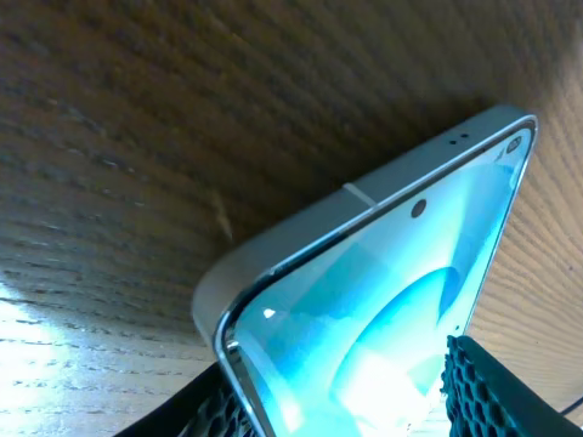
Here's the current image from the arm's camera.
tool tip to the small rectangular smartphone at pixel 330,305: 3 cm
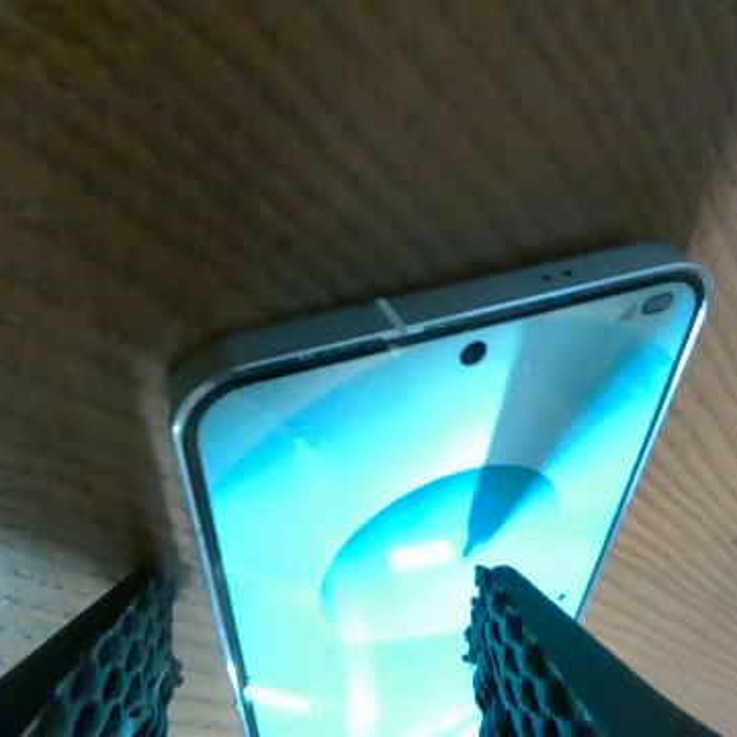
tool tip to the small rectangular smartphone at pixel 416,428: 3 cm
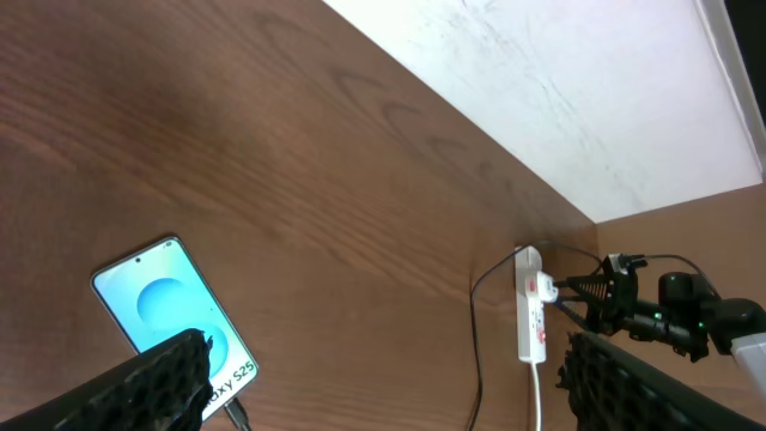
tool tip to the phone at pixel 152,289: 29 cm
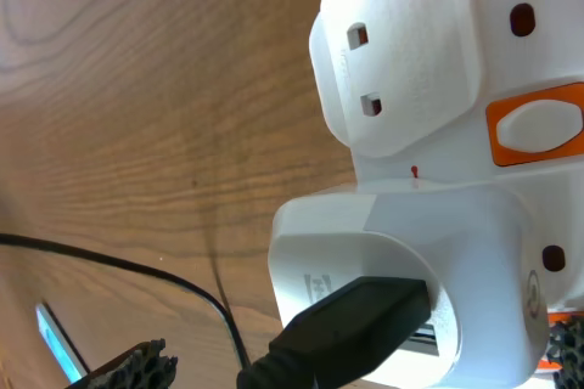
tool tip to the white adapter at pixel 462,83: 7 cm
